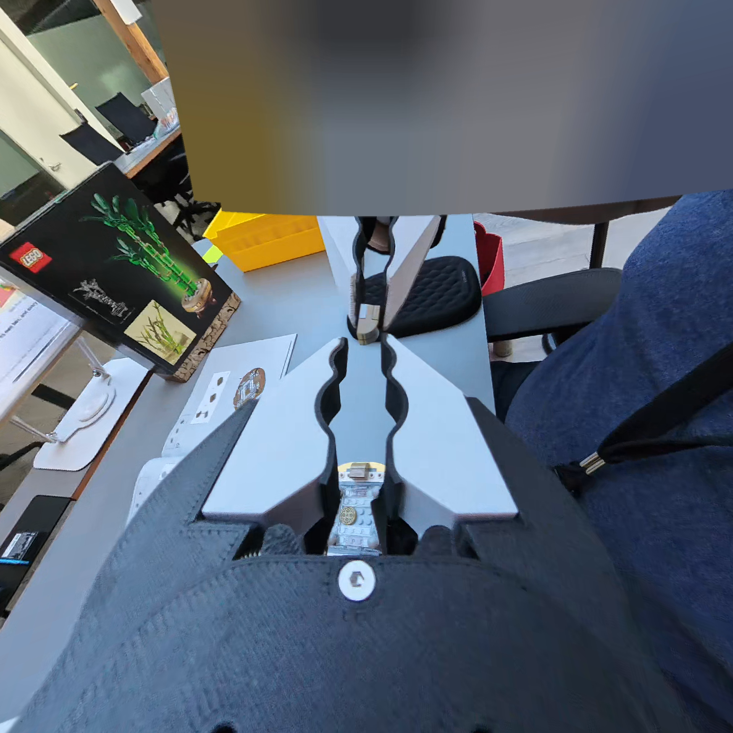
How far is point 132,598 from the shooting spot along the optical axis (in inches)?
2.03

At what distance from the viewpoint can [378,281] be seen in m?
0.435

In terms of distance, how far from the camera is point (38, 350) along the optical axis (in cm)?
43.7

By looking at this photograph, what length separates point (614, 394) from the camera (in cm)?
19.8

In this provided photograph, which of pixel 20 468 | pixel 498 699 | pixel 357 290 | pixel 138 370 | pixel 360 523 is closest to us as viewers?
pixel 498 699

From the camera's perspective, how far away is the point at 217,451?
0.255 feet

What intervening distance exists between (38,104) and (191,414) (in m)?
5.589

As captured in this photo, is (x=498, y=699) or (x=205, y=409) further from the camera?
(x=205, y=409)

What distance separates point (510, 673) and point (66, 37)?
6860mm

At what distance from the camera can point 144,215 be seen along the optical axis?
17.59 inches

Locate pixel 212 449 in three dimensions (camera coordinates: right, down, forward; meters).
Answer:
(-0.039, 0.021, 0.079)

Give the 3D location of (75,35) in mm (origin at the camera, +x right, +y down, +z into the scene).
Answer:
(-3780, -4295, 3993)

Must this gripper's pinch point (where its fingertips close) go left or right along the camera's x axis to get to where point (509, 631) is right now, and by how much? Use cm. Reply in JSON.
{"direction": "right", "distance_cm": 2.1}

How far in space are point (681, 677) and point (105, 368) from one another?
2.821 ft

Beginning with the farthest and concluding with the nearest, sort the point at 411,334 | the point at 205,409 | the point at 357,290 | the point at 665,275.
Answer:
the point at 205,409, the point at 411,334, the point at 665,275, the point at 357,290

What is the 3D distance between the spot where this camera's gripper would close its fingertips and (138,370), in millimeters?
617

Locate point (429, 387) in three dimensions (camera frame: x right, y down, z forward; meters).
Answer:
(0.020, 0.007, 0.100)

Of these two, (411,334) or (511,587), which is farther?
(411,334)

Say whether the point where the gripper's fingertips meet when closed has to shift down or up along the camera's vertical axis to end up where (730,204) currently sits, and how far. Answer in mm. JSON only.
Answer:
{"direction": "up", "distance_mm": 68}

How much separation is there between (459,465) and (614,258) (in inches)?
59.05

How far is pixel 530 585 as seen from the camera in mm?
53

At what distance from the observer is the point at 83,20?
4123mm

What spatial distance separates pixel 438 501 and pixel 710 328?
179 mm

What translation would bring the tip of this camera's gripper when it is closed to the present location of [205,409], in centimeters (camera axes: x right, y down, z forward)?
(-24.0, 7.9, 30.6)

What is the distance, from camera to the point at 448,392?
97 mm

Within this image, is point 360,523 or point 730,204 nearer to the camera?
point 730,204

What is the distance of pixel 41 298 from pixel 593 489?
59.3cm
